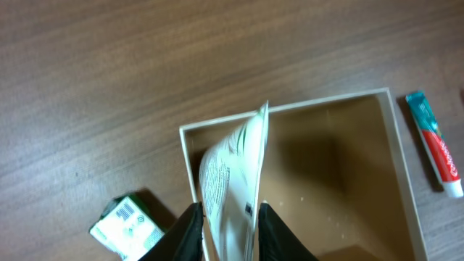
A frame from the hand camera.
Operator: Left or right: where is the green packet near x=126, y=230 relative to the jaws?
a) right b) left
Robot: b
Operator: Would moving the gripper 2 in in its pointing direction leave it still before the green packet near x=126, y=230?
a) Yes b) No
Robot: a
